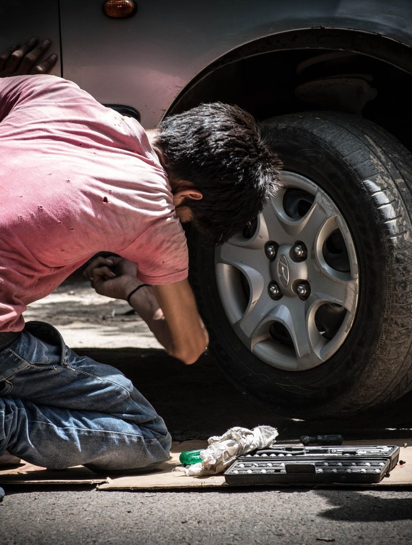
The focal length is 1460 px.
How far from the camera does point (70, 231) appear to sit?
11.8 ft

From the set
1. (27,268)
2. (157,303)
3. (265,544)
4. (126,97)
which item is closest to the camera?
(265,544)

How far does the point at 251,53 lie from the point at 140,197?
155 centimetres

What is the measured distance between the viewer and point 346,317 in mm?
4852

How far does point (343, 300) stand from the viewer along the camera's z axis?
15.9 ft

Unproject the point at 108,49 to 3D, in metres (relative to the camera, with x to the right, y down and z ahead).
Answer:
(-0.34, -0.79, 5.18)

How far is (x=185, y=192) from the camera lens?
161 inches

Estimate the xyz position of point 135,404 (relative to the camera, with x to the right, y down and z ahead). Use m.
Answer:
(-0.21, 0.40, 4.39)

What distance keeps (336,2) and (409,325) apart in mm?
1128

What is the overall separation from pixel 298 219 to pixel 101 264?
816mm

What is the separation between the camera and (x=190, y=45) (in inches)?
200

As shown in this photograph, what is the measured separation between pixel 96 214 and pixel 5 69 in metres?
1.75

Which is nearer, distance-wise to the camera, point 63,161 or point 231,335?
point 63,161

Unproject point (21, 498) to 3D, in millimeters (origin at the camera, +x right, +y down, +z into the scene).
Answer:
(-495, 606, 3900)

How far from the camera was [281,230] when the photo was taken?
5254mm

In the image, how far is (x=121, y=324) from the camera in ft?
37.6

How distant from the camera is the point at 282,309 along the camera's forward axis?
5254 mm

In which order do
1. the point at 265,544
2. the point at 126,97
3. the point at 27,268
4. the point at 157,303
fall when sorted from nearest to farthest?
1. the point at 265,544
2. the point at 27,268
3. the point at 157,303
4. the point at 126,97

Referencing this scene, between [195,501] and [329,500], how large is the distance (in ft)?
1.16

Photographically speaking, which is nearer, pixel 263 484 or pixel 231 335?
pixel 263 484

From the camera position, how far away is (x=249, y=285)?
5.44 m

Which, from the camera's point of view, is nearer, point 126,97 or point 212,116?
point 212,116

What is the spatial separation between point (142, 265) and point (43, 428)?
55 cm
